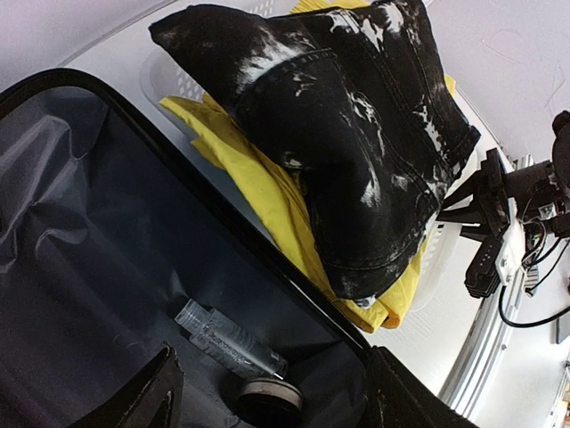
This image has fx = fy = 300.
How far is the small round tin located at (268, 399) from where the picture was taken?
233 mm

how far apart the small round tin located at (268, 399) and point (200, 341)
80 mm

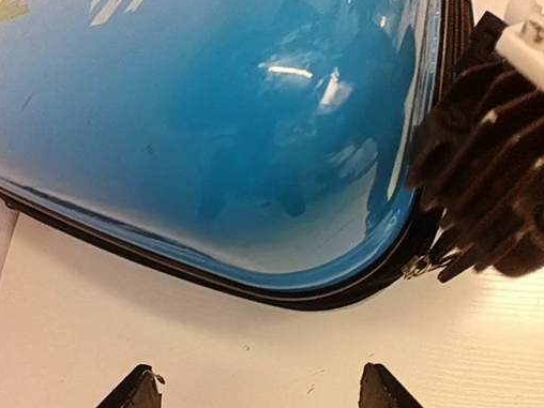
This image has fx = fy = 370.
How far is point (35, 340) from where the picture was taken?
345 mm

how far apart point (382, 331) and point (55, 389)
344 mm

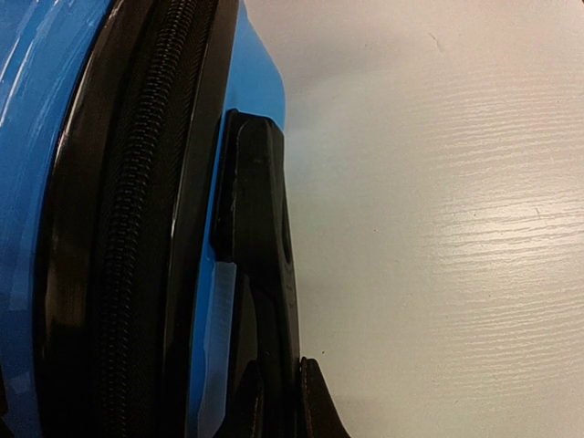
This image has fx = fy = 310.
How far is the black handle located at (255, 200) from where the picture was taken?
82 mm

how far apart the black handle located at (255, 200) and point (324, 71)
142 mm

